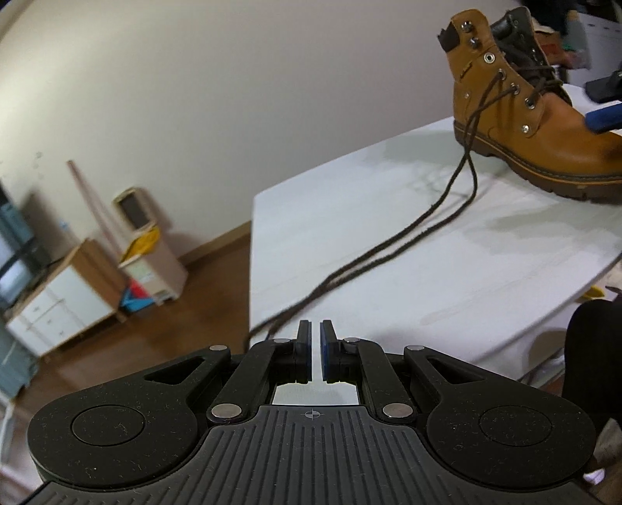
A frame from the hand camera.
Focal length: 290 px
Check whether the distance from the camera to the surface at 186,141 exceeds 300 cm. True or false? False.
Is the separation between the surface at 111,115 and the camera under 70 cm? True or false? False.
Can you measure the surface at 472,176 to the surface at 111,115, in centimetres? Tell me briefly. Straight line: 179.5 cm.
What's the as-the-crow-flies distance from the surface at 186,141 to the surface at 198,250, in centimetres? Tell me briefly. Estimated: 75.0 cm.
the surface at 472,176 further from lens than the surface at 338,205
True or false? False.
The surface at 198,250 nearer to the lens than the surface at 499,164? True or false? False.
depth from camera for the surface at 232,472
Report lengths in centimetres. Tell me briefly. Estimated at 4.3 cm.
how far away is the surface at 499,164 from the surface at 232,472
Report lengths in centimetres. Tell me briefly. Looks like 36.3 cm.
